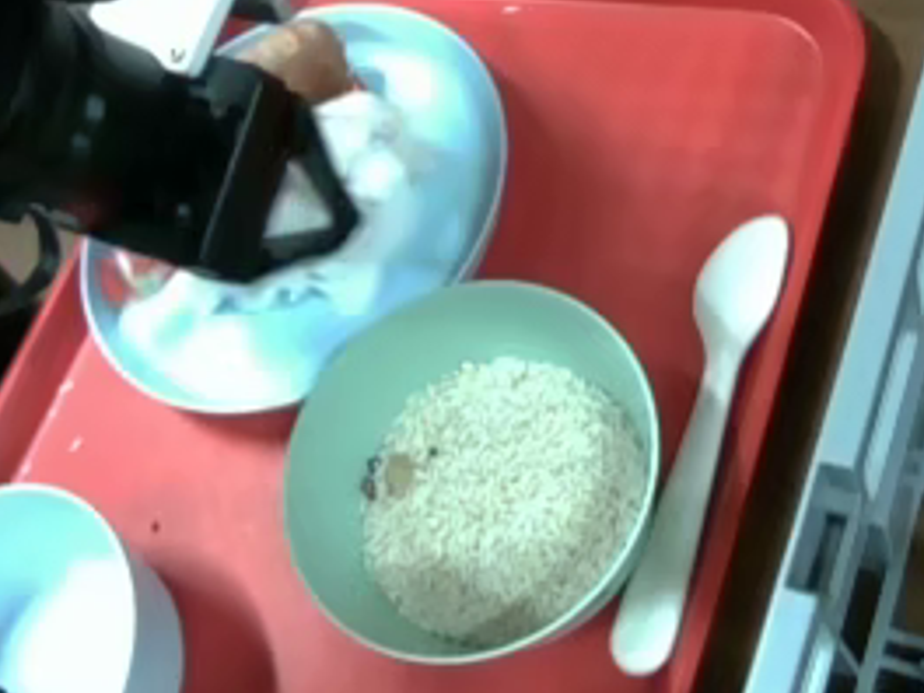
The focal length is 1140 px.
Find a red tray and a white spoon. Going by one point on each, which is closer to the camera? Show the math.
Red tray: at (677, 64), depth: about 43.3 cm
White spoon: at (736, 288), depth: about 37.5 cm
Compare the depths: 37.5 < 43.3
Answer: white spoon
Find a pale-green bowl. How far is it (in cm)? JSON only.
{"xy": [481, 323], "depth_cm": 37.5}
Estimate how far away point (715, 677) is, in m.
0.33
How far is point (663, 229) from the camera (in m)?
0.40
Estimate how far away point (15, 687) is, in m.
0.40
